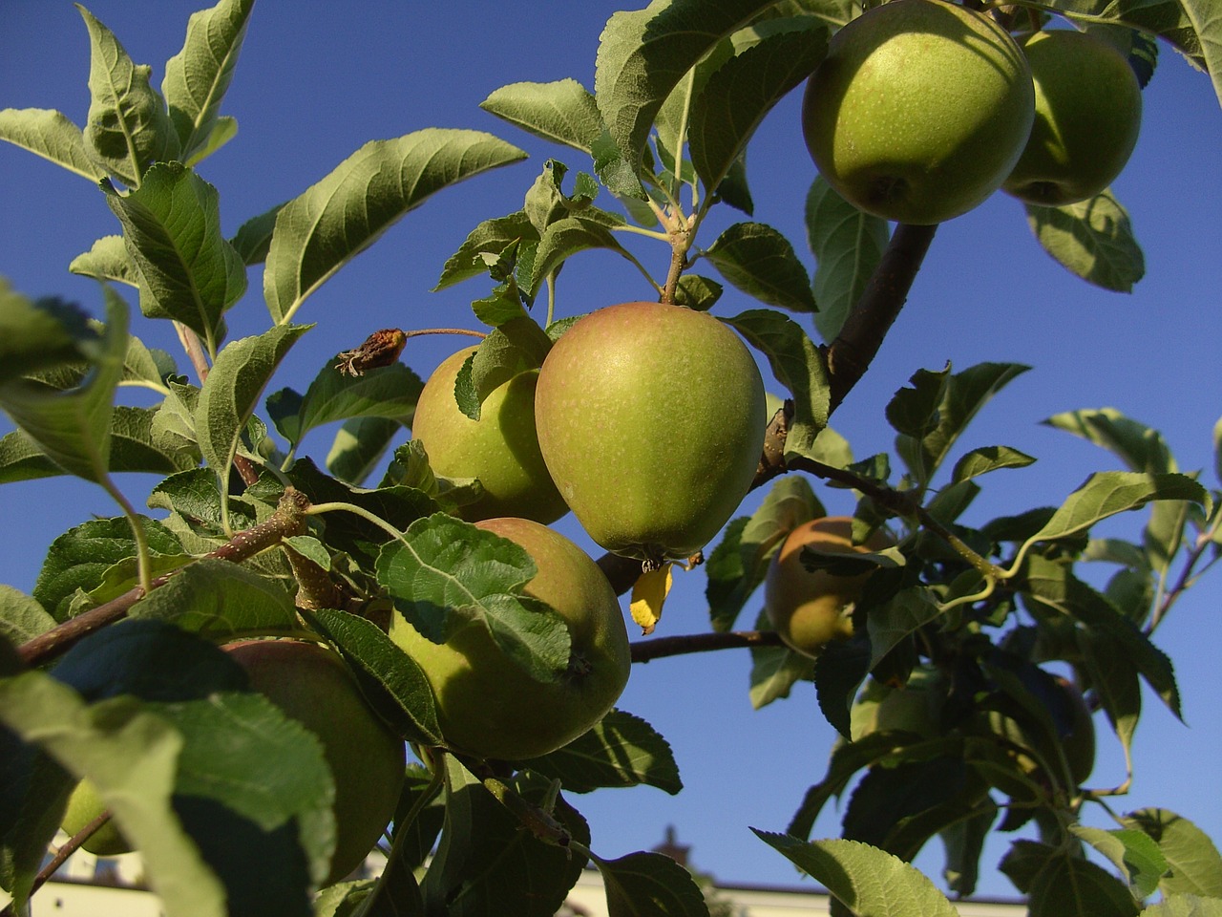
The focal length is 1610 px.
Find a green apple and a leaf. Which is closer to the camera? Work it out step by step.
Green apple: at (650, 427), depth ≈ 42.2 cm
Leaf: at (366, 204), depth ≈ 51.1 cm
Depths: 42.2 < 51.1
Closer to the camera: green apple
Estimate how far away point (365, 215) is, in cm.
51.3
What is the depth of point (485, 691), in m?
0.39
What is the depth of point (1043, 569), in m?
0.63
